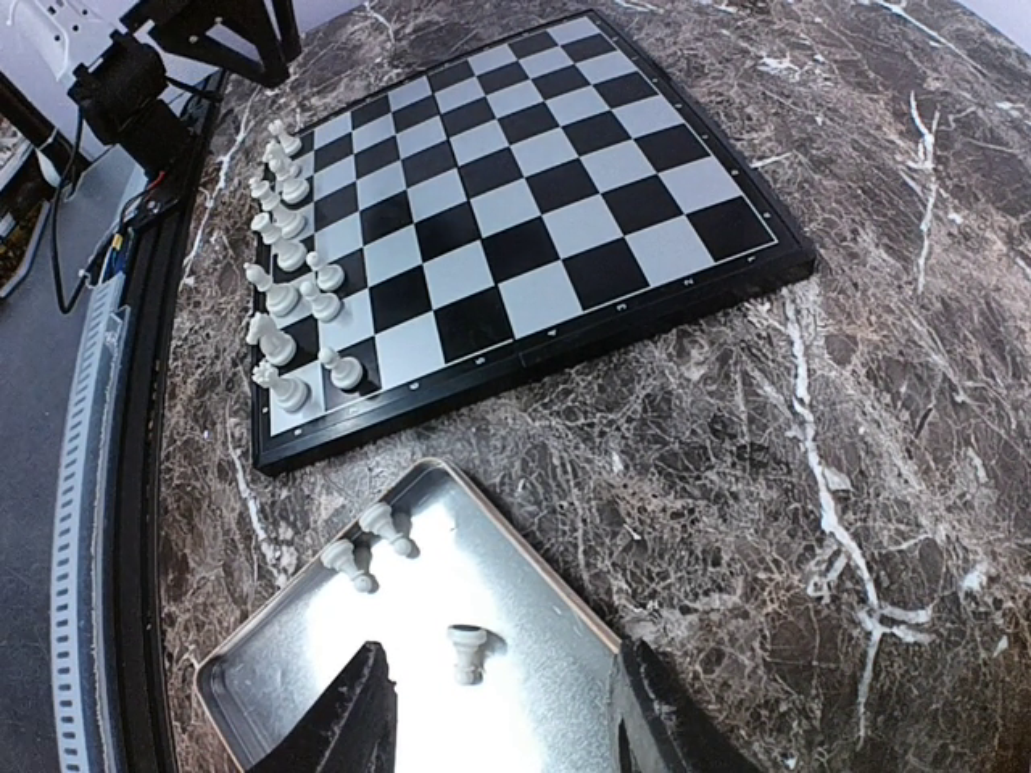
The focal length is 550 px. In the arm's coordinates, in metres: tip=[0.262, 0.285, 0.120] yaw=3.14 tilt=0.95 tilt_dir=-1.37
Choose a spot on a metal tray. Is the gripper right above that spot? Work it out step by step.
Metal tray: at (535, 715)
Spot straight below the gripper: (582, 658)
Error right in the picture ≈ -0.018 m
Error up in the picture ≈ -0.022 m
Picture right, in the arm's axes = (cos(yaw), sin(yaw)) = (cos(3.14), sin(3.14)) = (-1.000, 0.002)
Picture up, in the arm's axes = (-sin(yaw), cos(yaw)) = (-0.002, -1.000)
Move = error right × picture right + error up × picture up = -0.018 × (-1.000, 0.002) + (-0.022) × (-0.002, -1.000) = (0.018, 0.022) m
New position = tip + move = (0.262, 0.285) + (0.018, 0.022) = (0.280, 0.307) m
Length of the move = √(0.018² + 0.022²) = 0.028 m
Lined up (within 0.02 m)? 0.028 ≥ 0.02, so no
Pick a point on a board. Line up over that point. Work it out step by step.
Board: at (527, 208)
Spot straight below the gripper: (582, 658)
Error right in the picture ≈ -0.011 m
Error up in the picture ≈ 0.208 m
Picture right, in the arm's axes = (cos(yaw), sin(yaw)) = (cos(3.14), sin(3.14)) = (-1.000, 0.002)
Picture up, in the arm's axes = (-sin(yaw), cos(yaw)) = (-0.002, -1.000)
Move = error right × picture right + error up × picture up = -0.011 × (-1.000, 0.002) + 0.208 × (-0.002, -1.000) = (0.011, -0.208) m
New position = tip + move = (0.262, 0.285) + (0.011, -0.208) = (0.273, 0.077) m
Length of the move = √(0.011² + (-0.208)²) = 0.208 m
Lined up before the move (within 0.02 m)? 0.208 ≥ 0.02, so no
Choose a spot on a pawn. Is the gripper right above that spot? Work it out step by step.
Pawn: at (324, 305)
Spot straight below the gripper: (582, 658)
Error right in the picture ≈ -0.119 m
Error up in the picture ≈ 0.168 m
Picture right, in the arm's axes = (cos(yaw), sin(yaw)) = (cos(3.14), sin(3.14)) = (-1.000, 0.002)
Picture up, in the arm's axes = (-sin(yaw), cos(yaw)) = (-0.002, -1.000)
Move = error right × picture right + error up × picture up = -0.119 × (-1.000, 0.002) + 0.168 × (-0.002, -1.000) = (0.119, -0.168) m
New position = tip + move = (0.262, 0.285) + (0.119, -0.168) = (0.381, 0.117) m
Length of the move = √(0.119² + (-0.168)²) = 0.206 m
Lined up (within 0.02 m)? 0.206 ≥ 0.02, so no
